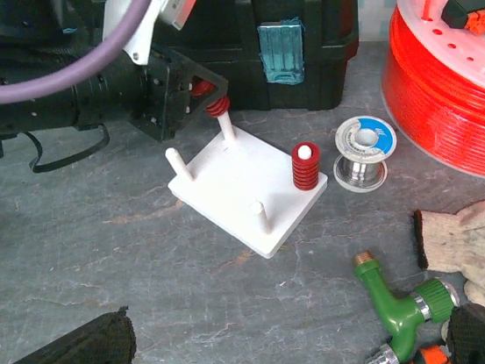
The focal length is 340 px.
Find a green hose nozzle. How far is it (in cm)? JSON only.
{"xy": [431, 302], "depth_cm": 30.6}
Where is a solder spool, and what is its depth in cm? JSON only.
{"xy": [365, 139], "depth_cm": 36.6}
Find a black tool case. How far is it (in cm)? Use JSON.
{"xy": [219, 39], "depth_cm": 36.8}
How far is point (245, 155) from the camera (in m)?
0.427
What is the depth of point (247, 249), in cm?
38.3
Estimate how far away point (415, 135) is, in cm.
41.8
